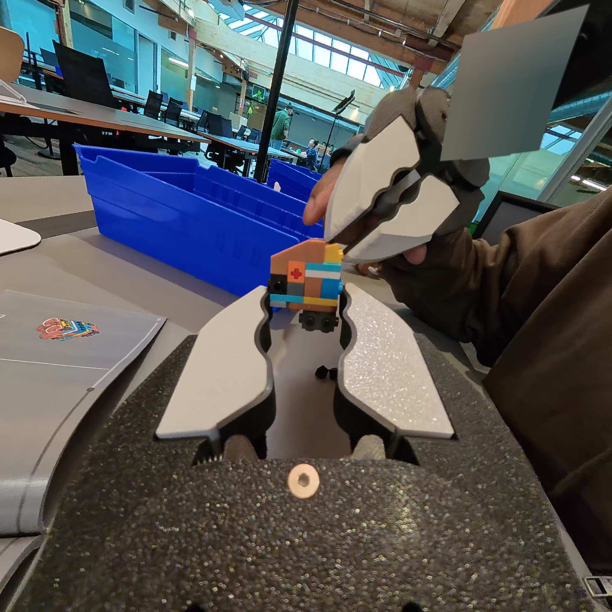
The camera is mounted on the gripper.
the grey table near (99, 265)/pixel (195, 145) closer to camera ... grey table near (99, 265)
Euclidean pixel (597, 149)–pixel (427, 27) (feet) ... 10.8
farther item, pixel (557, 251) vs pixel (597, 149) ... pixel (597, 149)
